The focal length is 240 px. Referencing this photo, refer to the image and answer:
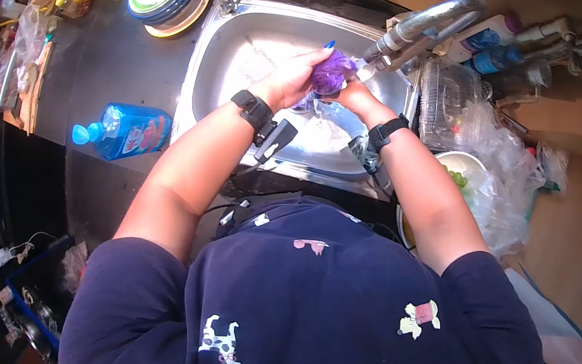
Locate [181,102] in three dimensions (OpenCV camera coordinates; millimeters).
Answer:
(-286, -201, 559)

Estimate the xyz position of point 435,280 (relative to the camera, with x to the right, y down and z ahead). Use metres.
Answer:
(0.138, 0.097, 0.193)

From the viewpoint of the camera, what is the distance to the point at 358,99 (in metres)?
0.38

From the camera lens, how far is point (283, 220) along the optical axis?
320mm

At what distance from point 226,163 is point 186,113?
1.166 ft

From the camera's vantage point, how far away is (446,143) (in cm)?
51.0

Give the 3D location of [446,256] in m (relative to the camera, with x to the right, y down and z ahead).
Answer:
(0.173, 0.085, 0.225)

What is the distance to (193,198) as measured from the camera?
26.8 cm

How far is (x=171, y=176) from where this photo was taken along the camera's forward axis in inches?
9.99

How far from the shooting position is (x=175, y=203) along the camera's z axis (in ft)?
0.82

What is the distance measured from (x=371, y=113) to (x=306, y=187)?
0.27 meters

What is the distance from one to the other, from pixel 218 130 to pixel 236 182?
353 millimetres

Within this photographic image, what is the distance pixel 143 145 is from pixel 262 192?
316 mm

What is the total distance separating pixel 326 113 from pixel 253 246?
0.56 metres

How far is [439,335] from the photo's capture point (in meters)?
0.14

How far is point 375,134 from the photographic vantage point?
36.0cm

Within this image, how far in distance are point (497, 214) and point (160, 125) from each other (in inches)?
34.42

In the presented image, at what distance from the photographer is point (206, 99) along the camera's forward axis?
24.89 inches
